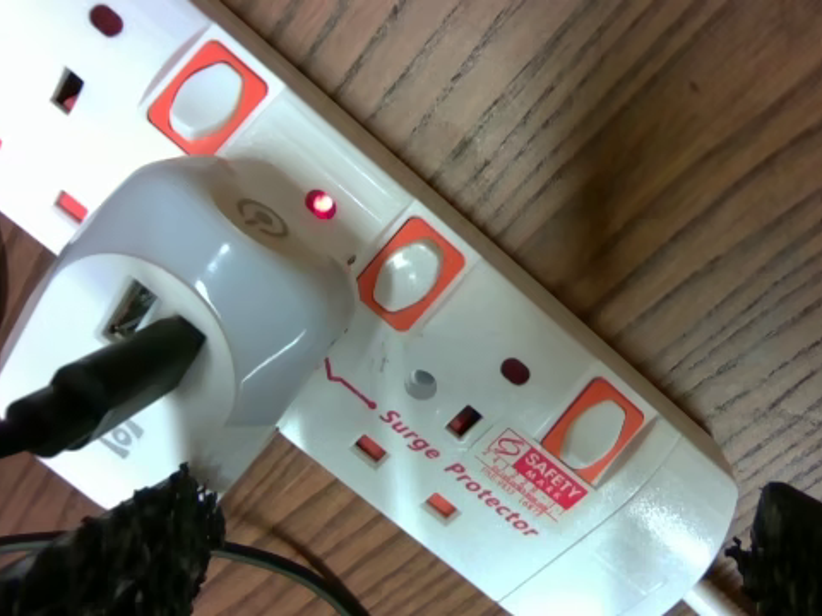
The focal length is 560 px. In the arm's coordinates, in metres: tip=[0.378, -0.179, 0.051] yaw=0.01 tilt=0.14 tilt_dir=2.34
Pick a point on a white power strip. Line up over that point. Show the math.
White power strip: pixel (475, 411)
Spot straight below the gripper: (500, 418)
Offset right in the image ≈ -0.005 m
Offset up in the image ≈ 0.001 m
Image right, in the arm's axes = (cos(yaw), sin(yaw)) = (cos(0.01), sin(0.01)) = (1.000, 0.010)
Image up, in the arm's axes = (-sin(yaw), cos(yaw)) = (-0.010, 1.000)
Move = offset right * image right + offset up * image up = -0.005 * (1.000, 0.010) + 0.001 * (-0.010, 1.000) = (-0.005, 0.001) m
Target = tip + move = (0.378, -0.179) + (-0.005, 0.001) = (0.373, -0.178) m
Length of the move = sqrt((-0.005)^2 + 0.001^2) = 0.005 m
Lined up before moving (within 0.02 m)? 0.005 < 0.02, so yes
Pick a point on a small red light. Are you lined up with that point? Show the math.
Small red light: pixel (317, 199)
Spot straight below the gripper: (500, 418)
Offset right in the image ≈ -0.038 m
Offset up in the image ≈ 0.047 m
Image right, in the arm's axes = (cos(yaw), sin(yaw)) = (cos(0.01), sin(0.01)) = (1.000, 0.010)
Image up, in the arm's axes = (-sin(yaw), cos(yaw)) = (-0.010, 1.000)
Move = offset right * image right + offset up * image up = -0.038 * (1.000, 0.010) + 0.047 * (-0.010, 1.000) = (-0.038, 0.047) m
Target = tip + move = (0.378, -0.179) + (-0.038, 0.047) = (0.340, -0.132) m
Length of the move = sqrt((-0.038)^2 + 0.047^2) = 0.060 m
Lined up (within 0.02 m)? 0.060 >= 0.02, so no
